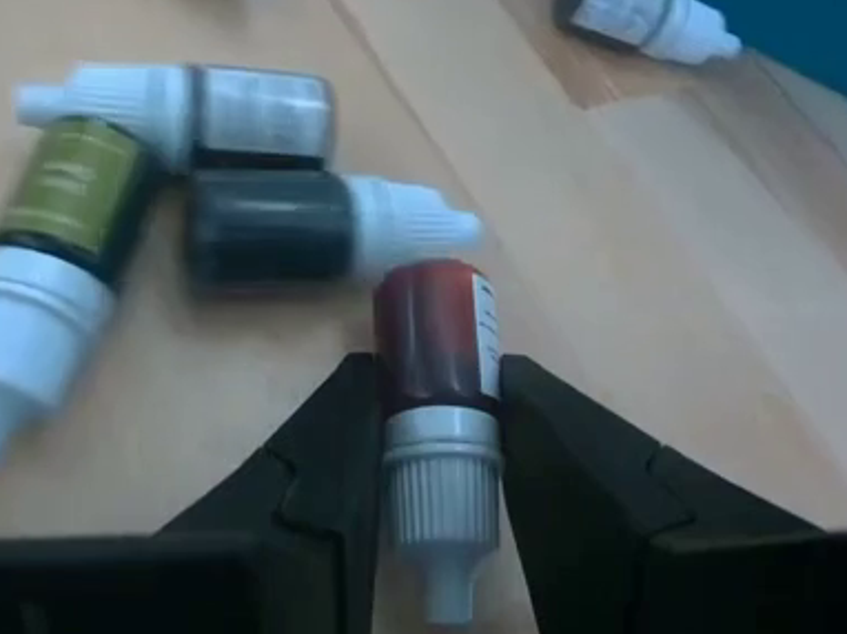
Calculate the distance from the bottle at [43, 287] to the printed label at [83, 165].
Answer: 1.9cm
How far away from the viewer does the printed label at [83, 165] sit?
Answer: 9.5cm
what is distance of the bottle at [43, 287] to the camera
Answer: 8.6cm
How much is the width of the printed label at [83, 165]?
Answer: 1.2cm
